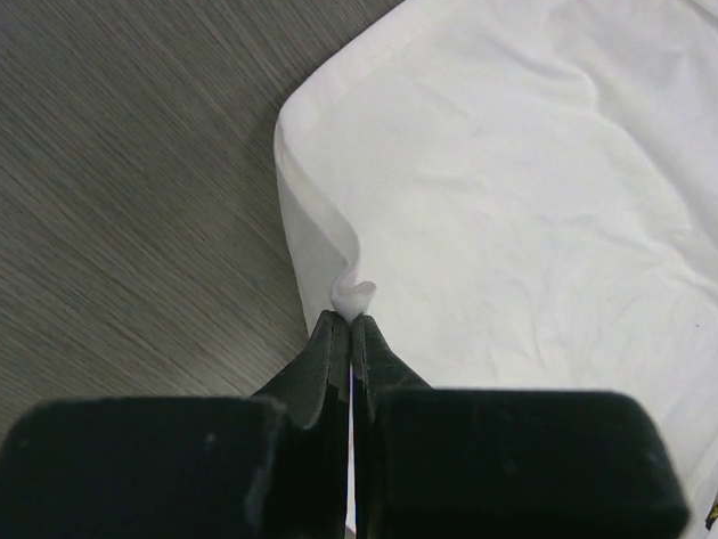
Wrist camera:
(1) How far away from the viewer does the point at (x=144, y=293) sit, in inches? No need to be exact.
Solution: Its depth is about 9 inches.
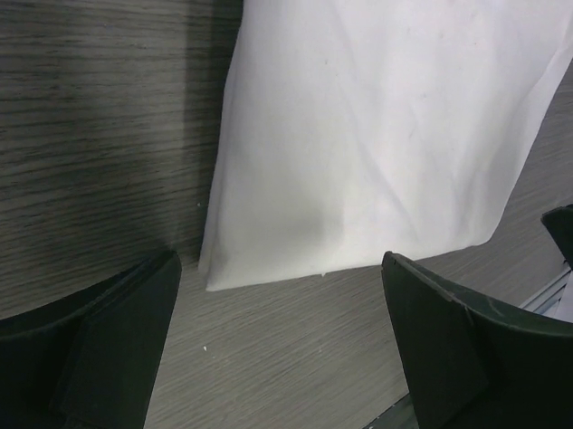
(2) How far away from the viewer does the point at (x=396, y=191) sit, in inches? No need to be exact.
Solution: Its depth is about 7 inches.
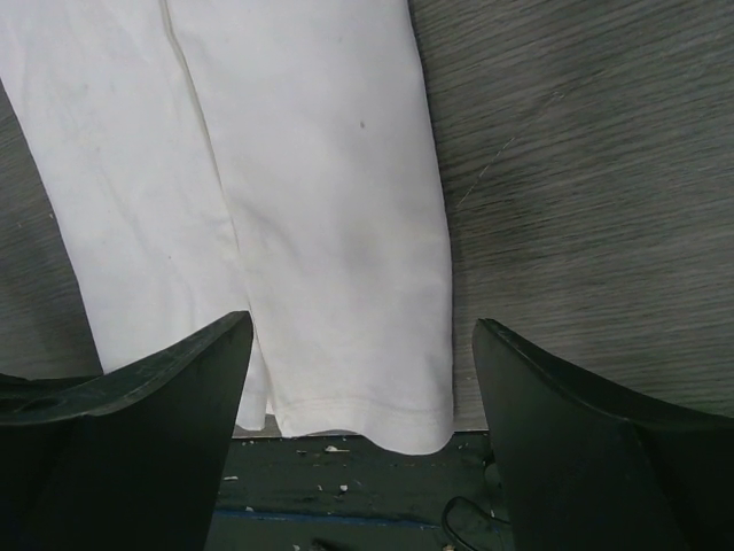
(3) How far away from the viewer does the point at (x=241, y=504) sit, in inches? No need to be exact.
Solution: Its depth is about 12 inches.
